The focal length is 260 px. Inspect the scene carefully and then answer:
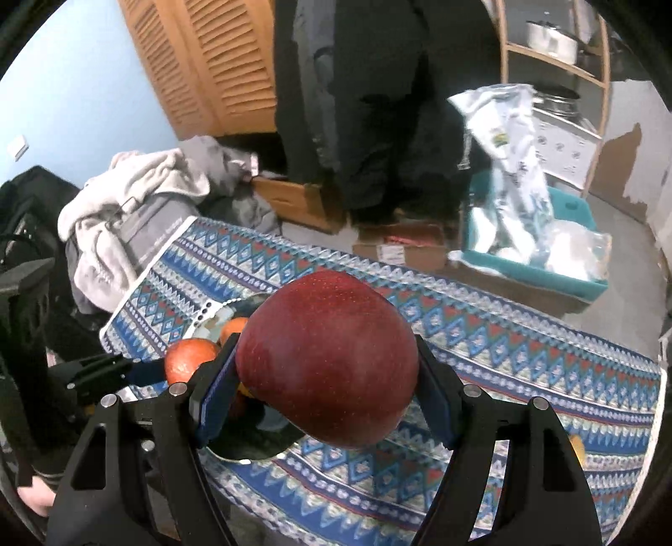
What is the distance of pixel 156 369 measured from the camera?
0.148m

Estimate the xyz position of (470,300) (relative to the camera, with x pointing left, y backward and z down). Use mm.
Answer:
(-203, -320, 41)

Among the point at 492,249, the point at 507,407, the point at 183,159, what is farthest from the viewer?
the point at 183,159

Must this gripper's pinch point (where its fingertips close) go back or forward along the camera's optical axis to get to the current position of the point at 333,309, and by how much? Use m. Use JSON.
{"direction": "back", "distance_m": 0.043}

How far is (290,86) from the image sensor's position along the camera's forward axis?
0.470m

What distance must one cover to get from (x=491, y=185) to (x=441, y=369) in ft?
1.514

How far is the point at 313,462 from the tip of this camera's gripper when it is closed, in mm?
222

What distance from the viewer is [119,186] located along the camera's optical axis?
0.466 meters

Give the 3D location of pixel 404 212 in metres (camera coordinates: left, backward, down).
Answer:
(-0.262, -0.819, -0.196)

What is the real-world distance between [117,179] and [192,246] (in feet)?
0.989

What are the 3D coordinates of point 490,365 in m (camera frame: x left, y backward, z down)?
(-0.219, -0.277, 0.125)

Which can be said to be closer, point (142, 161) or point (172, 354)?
point (172, 354)

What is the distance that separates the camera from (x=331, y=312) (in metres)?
0.085

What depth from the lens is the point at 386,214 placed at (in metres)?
0.836

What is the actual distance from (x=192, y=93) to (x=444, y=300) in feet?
3.346

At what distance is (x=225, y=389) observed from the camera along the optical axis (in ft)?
0.280

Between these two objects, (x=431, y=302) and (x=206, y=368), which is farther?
(x=431, y=302)

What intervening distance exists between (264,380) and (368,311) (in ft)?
0.144

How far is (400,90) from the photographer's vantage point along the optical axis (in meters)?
0.366

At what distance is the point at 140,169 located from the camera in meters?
0.496

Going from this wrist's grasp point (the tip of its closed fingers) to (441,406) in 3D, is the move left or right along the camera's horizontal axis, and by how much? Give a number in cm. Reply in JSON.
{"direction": "right", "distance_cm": 3.7}

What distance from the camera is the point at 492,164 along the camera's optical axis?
0.384 meters

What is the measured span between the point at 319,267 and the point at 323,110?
32.9 centimetres

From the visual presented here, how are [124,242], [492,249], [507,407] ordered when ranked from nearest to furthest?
[507,407], [492,249], [124,242]

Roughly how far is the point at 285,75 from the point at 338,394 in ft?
2.030

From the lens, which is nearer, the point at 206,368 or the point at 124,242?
the point at 206,368

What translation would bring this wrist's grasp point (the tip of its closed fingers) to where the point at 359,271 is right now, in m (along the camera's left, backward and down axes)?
(-0.052, -0.272, -0.037)
